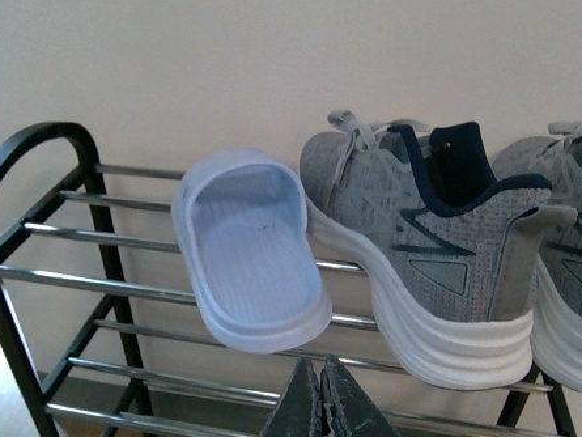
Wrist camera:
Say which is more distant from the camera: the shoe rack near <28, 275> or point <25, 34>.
point <25, 34>
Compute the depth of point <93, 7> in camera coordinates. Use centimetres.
approx. 49 centimetres
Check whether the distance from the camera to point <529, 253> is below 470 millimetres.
yes
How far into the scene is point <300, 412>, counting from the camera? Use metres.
approx. 0.08 metres
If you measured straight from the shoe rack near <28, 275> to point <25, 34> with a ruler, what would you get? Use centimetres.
approx. 26 centimetres
